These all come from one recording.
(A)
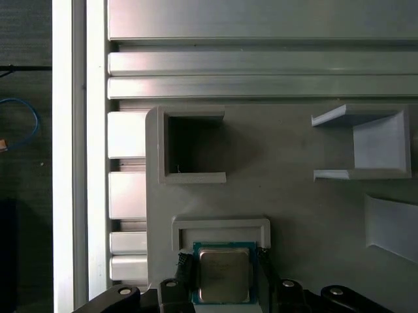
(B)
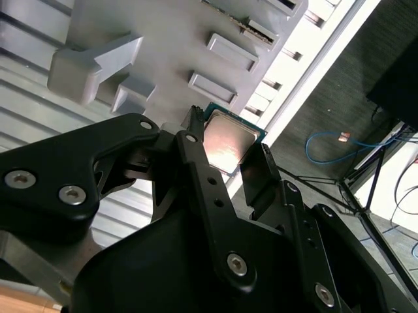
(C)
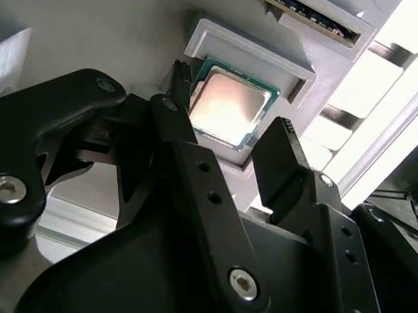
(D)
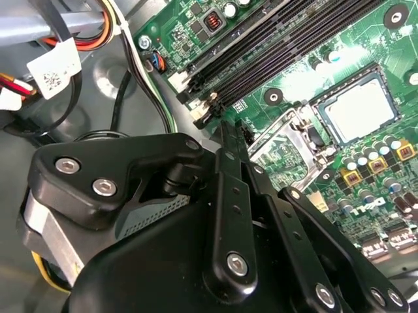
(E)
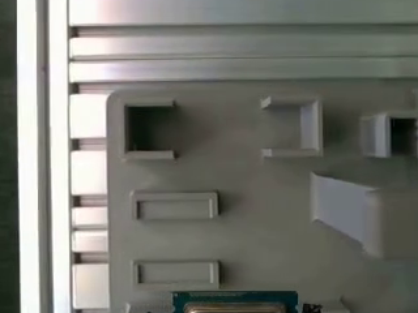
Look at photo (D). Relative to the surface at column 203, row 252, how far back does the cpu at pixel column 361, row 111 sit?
That's about 3.5 inches.
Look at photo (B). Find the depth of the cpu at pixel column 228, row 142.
It's 6.1 inches away.
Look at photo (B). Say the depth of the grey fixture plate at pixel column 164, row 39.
11.2 inches from the camera.
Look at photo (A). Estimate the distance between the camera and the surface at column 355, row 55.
About 6.9 inches.
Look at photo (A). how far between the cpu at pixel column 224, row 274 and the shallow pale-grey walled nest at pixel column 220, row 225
My estimate is 1.1 inches.
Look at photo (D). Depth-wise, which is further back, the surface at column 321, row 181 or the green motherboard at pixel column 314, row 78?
The more distant is the surface at column 321, row 181.
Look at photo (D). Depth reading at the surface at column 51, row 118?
About 7.7 inches.
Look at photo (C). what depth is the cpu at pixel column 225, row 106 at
Roughly 6.5 inches.
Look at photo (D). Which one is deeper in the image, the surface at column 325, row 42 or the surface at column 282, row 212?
The surface at column 325, row 42, it's more distant.
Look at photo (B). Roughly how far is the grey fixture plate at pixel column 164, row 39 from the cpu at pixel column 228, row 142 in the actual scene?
Approximately 7.4 inches.
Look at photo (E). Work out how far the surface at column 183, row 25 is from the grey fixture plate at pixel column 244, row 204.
About 5.2 inches apart.
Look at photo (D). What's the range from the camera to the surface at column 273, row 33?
5.6 inches or so.
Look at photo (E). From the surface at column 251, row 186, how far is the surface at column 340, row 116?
I'd say 3.1 inches.
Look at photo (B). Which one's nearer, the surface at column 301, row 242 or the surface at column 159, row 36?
It looks like the surface at column 301, row 242 is nearer.
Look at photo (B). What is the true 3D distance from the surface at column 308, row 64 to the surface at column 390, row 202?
54.2 inches
